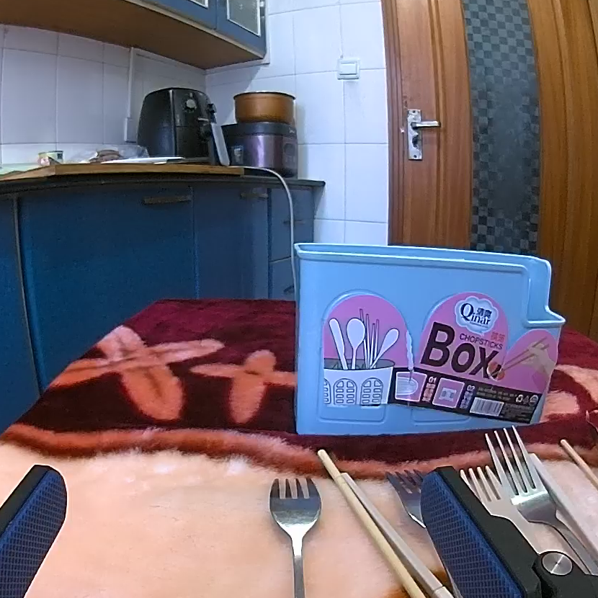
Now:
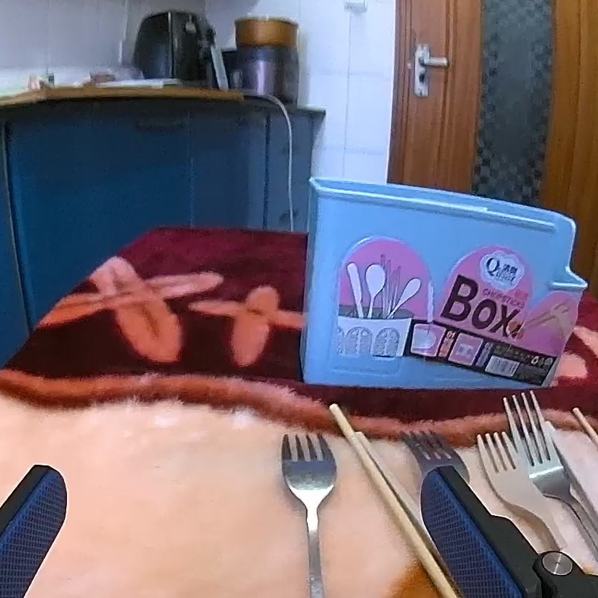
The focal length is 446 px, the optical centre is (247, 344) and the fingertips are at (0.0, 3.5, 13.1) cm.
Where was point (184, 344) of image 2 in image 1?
[185, 403]
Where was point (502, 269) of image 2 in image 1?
[476, 313]
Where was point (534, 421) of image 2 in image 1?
[518, 453]
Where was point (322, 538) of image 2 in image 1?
[306, 566]
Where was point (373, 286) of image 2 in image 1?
[354, 339]
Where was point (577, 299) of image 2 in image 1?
[556, 336]
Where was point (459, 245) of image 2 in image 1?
[433, 294]
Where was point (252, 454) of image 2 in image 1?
[244, 495]
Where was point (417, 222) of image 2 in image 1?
[392, 276]
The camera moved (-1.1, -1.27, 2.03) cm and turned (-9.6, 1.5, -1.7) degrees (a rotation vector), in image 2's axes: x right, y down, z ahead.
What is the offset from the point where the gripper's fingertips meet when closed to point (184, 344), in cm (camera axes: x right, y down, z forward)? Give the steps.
In image 1: (185, 403)
Lens distortion: small
With the camera's turn undone = (185, 403) rotated by (9.6, -1.5, 1.7) degrees = (173, 326)
Shift in y = 326 - 344 = -18 px
Pixels from centre = 326 - 344 = -18 px
Depth = (focal length × move down - pixels from centre × move ahead) / shift = (446 × (-1.27) - (-18) × 2.03) / (-18) = (-566.42 - (-36.54)) / (-18) = -529.88 / (-18) = 29.4 cm
Right of the camera = (x - centre x) × depth / focal length = (184 - 247) × 29.4 / 446 = -4.2 cm
Down from the camera = (y - centre y) × depth / focal length = (344 - 344) × 29.4 / 446 = 0.0 cm
Offset = (right, down, depth) - fingertips = (-4.2, 0.0, 29.4) - (0.0, 3.5, 13.1) = (-4.2, -3.5, 16.3) cm
Is that point where the fingertips would close? no
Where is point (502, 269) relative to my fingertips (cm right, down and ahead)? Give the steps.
In image 1: (476, 313)
Lens distortion: too large to triangulate
Depth ≈ 22.1 cm
Right of the camera ≈ 14.5 cm
Down from the camera ≈ -4.3 cm
Offset = (right, down, depth) - fingertips = (14.5, -4.3, 22.1) - (0.0, 3.5, 13.1) = (14.5, -7.8, 9.0) cm
Is that point where the fingertips would close? no
